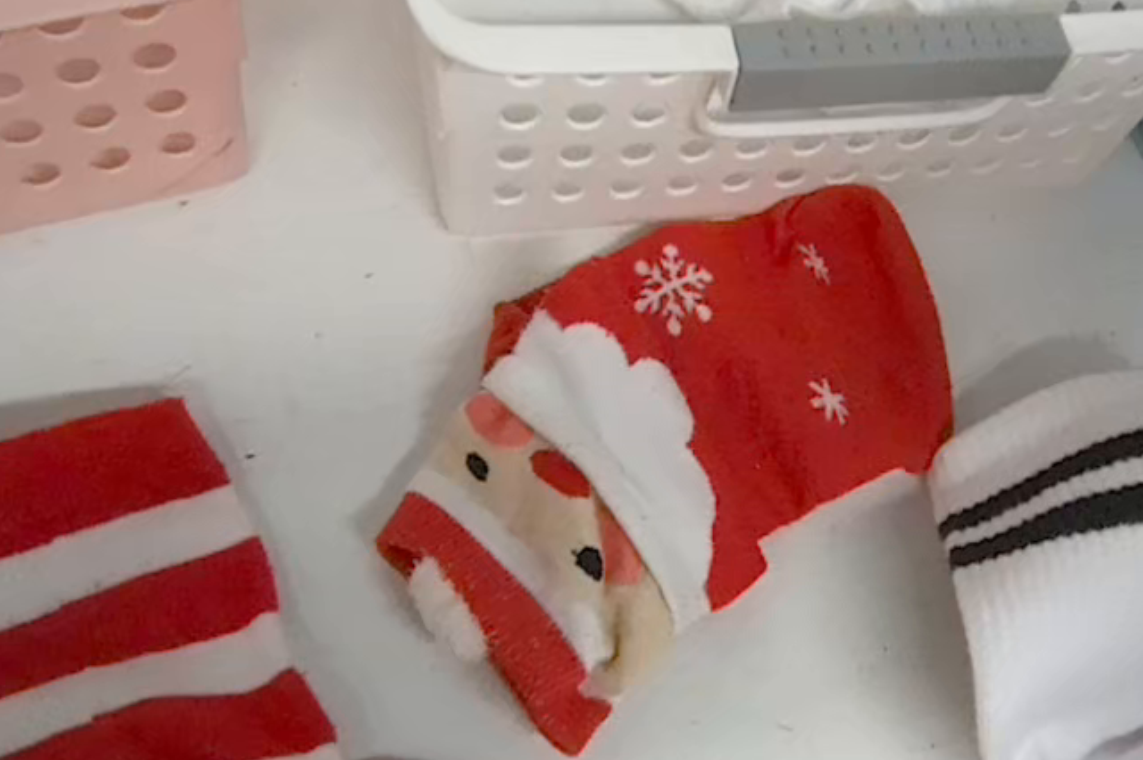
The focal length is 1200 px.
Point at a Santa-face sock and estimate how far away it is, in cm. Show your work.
Location: (720, 379)
Edge pixels: (425, 622), (904, 230)
Size in the image = √((904 - 425)² + (622 - 230)²) = 619 px
Physical size ≈ 15.6 cm
Depth = focal length × physical size / size in the image = 1200 × 15.6 / 619 = 30.2 cm
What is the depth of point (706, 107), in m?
0.272
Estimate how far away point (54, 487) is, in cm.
24.5
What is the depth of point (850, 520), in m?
0.309
